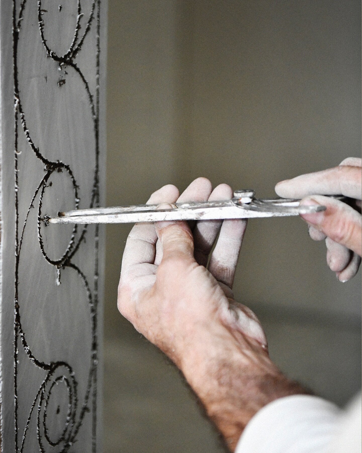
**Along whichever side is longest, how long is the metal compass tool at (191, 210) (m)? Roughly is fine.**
Maybe 0.19 meters.

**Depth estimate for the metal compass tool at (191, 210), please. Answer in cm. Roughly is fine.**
It's roughly 38 centimeters from the lens.

